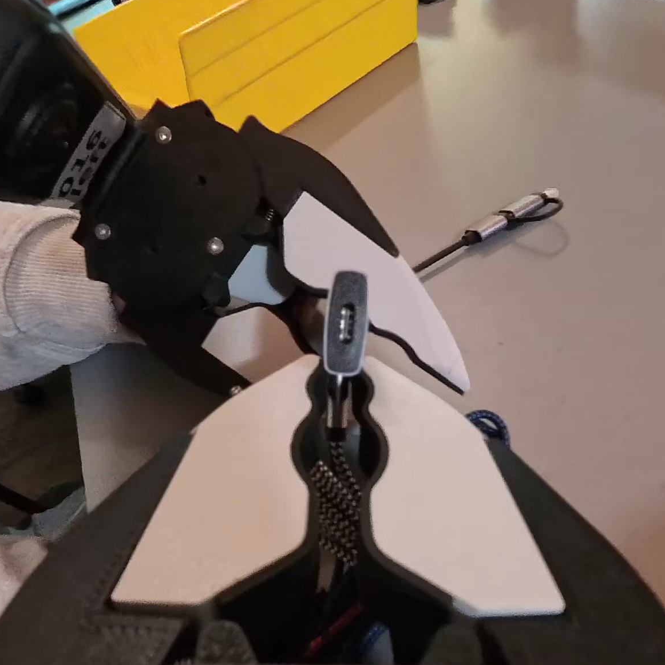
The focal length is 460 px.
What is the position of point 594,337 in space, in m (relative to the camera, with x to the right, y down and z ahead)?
(0.124, 0.004, 0.216)

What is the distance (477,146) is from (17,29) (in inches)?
12.74

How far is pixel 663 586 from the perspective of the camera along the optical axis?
141 mm

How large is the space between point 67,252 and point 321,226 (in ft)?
0.547

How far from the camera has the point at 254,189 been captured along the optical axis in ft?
0.557

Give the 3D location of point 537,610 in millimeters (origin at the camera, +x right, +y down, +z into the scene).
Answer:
(29, 39, 60)

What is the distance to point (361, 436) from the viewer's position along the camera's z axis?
0.102 meters

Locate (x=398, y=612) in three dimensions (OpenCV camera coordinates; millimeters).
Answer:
(10, 44, 68)

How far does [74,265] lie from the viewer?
0.259 metres

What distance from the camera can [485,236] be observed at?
278 mm

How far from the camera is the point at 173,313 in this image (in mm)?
177

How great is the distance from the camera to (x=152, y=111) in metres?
0.174

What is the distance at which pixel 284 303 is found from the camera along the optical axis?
20.6cm

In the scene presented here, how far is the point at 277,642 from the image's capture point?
0.154 meters
